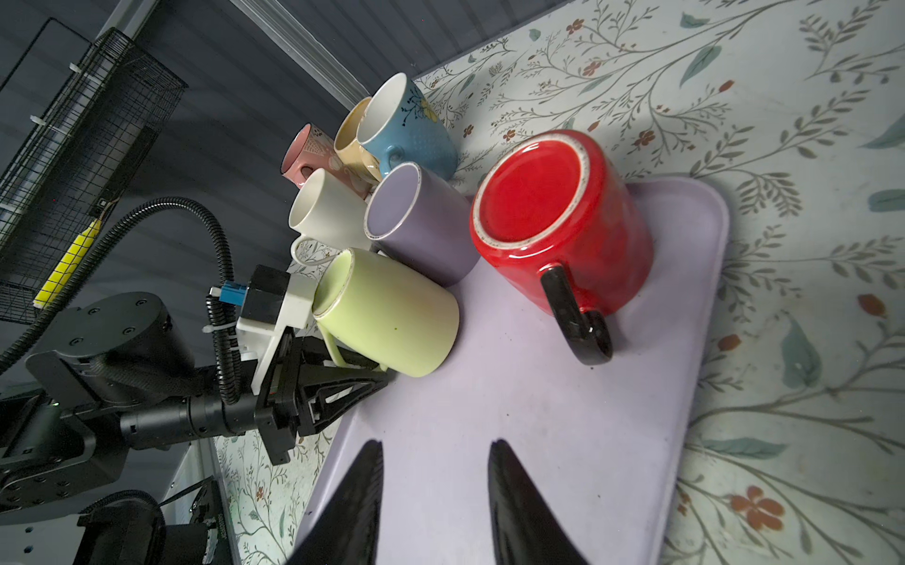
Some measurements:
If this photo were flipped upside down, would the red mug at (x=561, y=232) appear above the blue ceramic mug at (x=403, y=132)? yes
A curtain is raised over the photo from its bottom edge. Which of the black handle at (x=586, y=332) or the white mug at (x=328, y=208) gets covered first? the black handle
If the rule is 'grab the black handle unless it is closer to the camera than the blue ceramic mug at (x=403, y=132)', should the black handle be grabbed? no
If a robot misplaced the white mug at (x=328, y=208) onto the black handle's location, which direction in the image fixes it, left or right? left
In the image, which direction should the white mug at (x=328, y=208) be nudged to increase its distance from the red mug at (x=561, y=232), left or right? left
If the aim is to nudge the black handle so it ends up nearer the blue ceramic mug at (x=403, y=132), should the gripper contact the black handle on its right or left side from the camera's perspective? right
